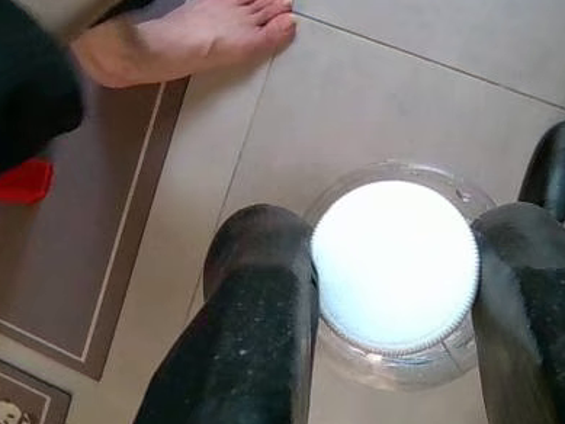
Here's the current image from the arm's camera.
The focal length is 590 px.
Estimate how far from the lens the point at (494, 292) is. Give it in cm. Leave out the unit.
7.9

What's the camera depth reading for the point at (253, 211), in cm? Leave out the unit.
9.6

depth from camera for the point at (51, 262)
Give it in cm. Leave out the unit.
76.6

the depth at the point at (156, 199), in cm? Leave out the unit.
71.6

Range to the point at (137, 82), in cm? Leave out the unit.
62.4

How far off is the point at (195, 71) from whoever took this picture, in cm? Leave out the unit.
64.0

